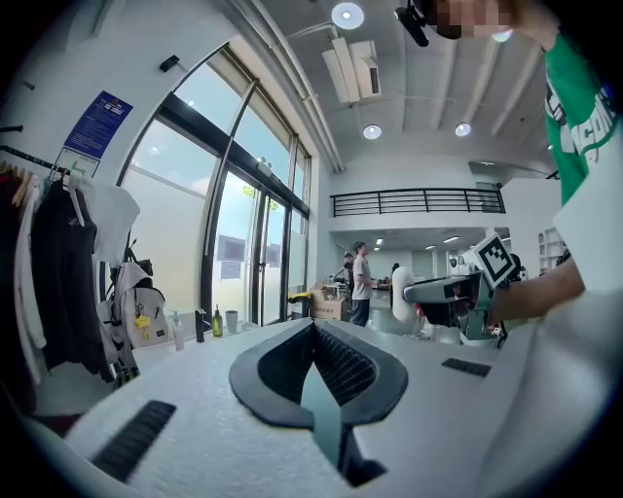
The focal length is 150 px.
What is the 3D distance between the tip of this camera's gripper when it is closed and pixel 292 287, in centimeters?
324.3

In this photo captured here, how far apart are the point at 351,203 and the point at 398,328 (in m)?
3.868

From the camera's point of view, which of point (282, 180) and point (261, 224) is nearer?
point (261, 224)

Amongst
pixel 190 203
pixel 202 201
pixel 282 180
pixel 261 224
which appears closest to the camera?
pixel 190 203

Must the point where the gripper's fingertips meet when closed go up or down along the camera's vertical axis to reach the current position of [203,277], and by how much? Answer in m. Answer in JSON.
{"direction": "down", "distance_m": 0.291}

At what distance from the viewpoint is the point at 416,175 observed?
409.7 centimetres

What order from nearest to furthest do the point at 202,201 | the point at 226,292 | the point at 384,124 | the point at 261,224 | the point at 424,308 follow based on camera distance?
the point at 424,308, the point at 202,201, the point at 226,292, the point at 261,224, the point at 384,124

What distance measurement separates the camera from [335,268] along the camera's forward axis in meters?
5.400

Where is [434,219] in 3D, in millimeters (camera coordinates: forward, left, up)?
(3677, -3803, 784)

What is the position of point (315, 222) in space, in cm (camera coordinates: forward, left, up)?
(377.9, -13.7, 59.1)

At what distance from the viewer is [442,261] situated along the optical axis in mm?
6632

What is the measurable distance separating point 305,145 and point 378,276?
22.532 ft

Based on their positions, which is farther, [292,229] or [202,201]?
[292,229]

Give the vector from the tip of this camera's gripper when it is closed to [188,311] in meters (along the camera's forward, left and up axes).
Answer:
(1.054, 1.257, -0.633)

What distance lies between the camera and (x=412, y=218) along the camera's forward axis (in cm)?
392.4

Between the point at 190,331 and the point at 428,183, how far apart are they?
6610 mm

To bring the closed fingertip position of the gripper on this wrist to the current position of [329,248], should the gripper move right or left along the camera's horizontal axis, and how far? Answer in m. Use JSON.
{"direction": "right", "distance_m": 0.604}

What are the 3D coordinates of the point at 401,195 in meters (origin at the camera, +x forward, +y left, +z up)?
(4.180, -2.945, 1.588)

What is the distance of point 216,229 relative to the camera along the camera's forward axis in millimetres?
1530

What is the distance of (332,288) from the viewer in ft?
10.949

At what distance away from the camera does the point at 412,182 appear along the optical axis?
13.505 ft

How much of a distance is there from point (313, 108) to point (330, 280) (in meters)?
4.341

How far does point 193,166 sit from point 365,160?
5.389 meters

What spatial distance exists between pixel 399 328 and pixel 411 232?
3.565m

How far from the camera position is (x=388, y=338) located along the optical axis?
2.66 inches

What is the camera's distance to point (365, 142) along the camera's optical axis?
4.893 meters

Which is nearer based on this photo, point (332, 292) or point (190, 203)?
point (190, 203)
